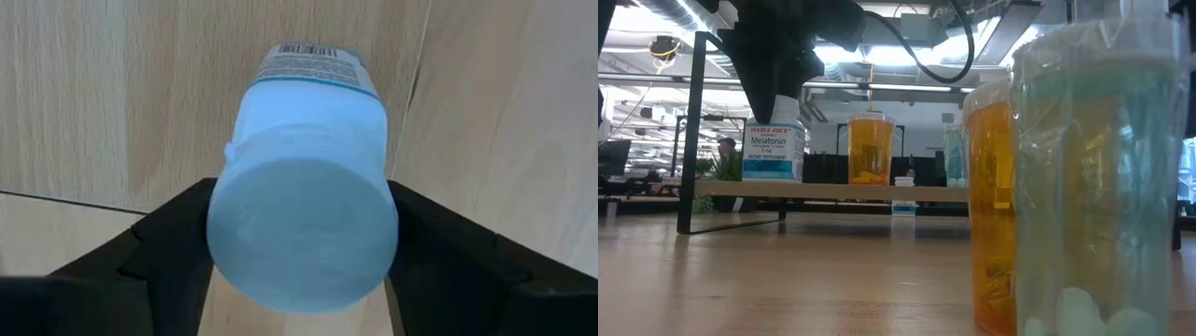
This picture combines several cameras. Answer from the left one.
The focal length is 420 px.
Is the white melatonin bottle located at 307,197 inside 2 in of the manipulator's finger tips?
yes
